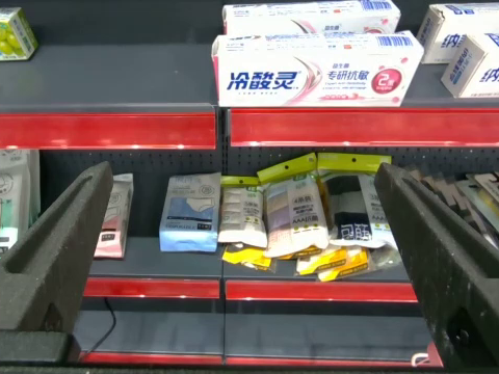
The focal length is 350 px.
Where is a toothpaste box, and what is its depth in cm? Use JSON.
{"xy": [311, 69], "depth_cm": 31.9}
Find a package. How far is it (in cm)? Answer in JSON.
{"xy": [190, 213], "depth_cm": 72.7}
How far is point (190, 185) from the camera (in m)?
0.771
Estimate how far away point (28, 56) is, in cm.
43.6
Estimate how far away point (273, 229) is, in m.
0.708
